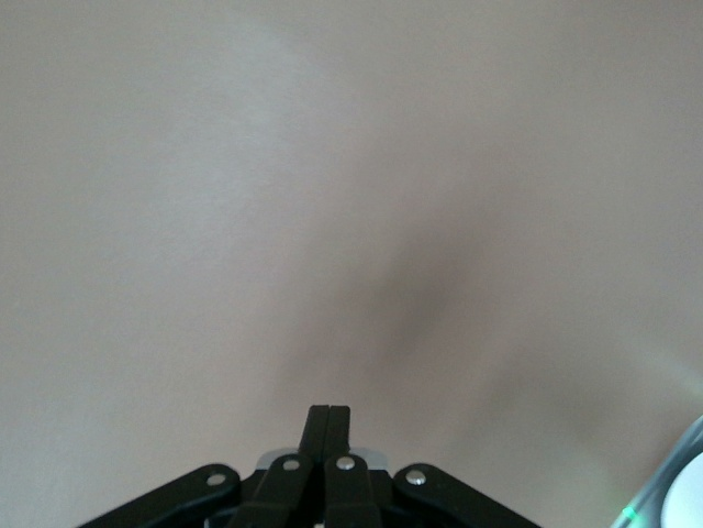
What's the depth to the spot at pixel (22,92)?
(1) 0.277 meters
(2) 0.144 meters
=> 1
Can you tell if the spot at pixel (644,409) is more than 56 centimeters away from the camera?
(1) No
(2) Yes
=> 1
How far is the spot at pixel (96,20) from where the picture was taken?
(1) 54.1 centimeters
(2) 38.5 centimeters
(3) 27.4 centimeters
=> 3
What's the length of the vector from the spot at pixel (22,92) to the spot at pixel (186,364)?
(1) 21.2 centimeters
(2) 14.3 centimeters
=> 1
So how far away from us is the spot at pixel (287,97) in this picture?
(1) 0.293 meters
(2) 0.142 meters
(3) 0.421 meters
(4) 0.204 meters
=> 1
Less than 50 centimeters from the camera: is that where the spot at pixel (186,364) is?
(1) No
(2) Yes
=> 2
